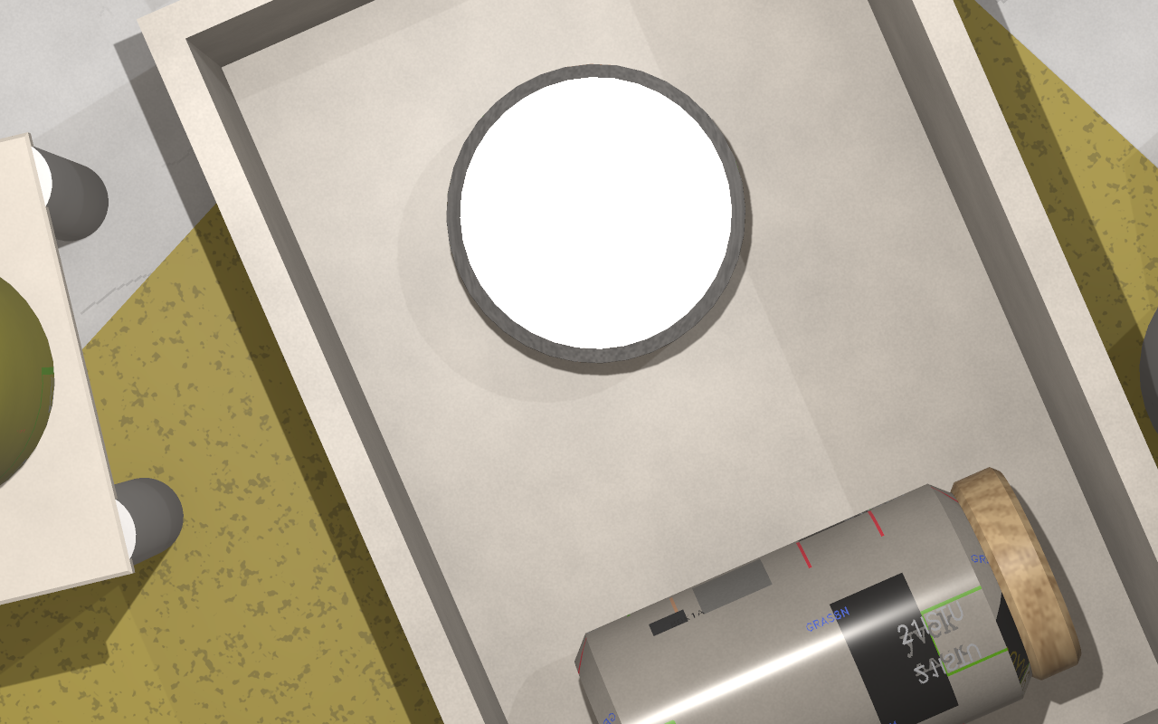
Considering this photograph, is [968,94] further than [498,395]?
No

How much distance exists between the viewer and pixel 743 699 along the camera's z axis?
3.973ft

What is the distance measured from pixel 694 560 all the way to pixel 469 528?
0.066 m

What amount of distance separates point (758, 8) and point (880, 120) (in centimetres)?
4.8

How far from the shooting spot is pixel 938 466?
1.277 metres

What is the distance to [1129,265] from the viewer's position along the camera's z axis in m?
1.280

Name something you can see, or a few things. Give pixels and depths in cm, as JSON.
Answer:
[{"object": "can", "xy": [595, 214], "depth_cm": 124.2}]

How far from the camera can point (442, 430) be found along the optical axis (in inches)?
50.28

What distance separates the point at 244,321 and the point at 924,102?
20.8 cm

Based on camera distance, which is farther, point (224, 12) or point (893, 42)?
point (893, 42)

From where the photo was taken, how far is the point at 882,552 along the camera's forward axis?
4.001 ft

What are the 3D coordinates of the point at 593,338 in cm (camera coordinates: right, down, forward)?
(0.4, -0.7, 124.2)

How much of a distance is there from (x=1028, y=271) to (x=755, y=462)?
14.1 centimetres

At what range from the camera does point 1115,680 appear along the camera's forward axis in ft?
4.191

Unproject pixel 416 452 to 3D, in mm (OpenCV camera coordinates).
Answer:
(-47, 26, 1277)

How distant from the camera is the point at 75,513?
3.746 ft

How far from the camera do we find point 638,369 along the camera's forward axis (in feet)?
4.190
